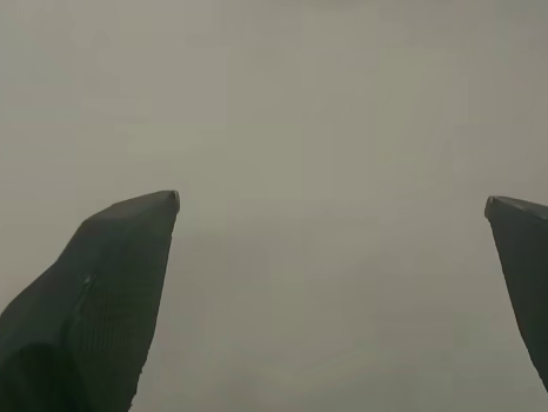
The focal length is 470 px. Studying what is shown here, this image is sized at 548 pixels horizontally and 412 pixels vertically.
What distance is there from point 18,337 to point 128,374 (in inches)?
0.82

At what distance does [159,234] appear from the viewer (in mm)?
91

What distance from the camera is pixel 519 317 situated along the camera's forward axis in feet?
0.279

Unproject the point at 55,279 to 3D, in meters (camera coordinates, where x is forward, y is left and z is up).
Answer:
(0.066, 0.030, -0.010)

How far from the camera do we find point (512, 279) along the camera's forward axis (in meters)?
0.089

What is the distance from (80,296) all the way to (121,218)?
18 mm

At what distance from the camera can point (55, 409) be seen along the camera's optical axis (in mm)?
62

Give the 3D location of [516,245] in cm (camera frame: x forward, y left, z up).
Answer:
(8.7, -4.7, -0.8)

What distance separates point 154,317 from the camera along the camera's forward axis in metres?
0.088

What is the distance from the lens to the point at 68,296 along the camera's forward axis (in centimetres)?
6.3

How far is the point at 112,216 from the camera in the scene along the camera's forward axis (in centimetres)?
8.0

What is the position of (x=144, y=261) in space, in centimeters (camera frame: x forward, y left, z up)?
(8.1, 2.2, -0.9)

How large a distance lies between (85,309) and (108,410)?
0.056ft

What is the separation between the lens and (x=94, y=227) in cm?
7.5

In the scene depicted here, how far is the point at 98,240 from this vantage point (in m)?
0.072
